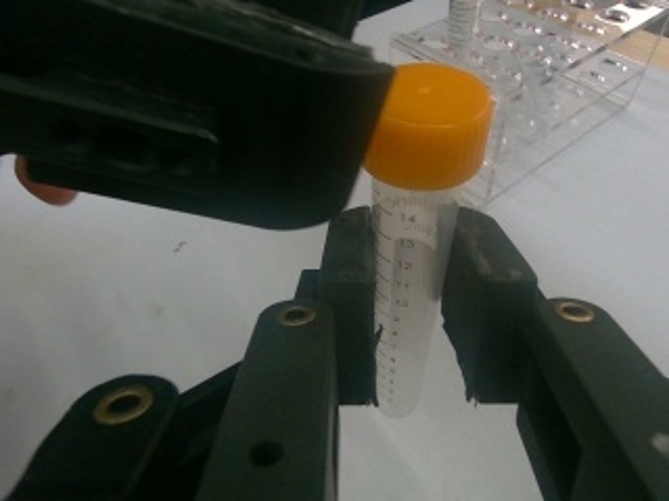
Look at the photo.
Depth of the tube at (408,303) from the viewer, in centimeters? 9.0 cm.
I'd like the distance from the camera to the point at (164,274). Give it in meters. 0.241 m.
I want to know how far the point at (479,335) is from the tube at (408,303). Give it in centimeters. 1.8 cm.
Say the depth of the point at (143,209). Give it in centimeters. 27.4 cm.
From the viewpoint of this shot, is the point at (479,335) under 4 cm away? No.
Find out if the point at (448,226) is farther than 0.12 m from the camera No.
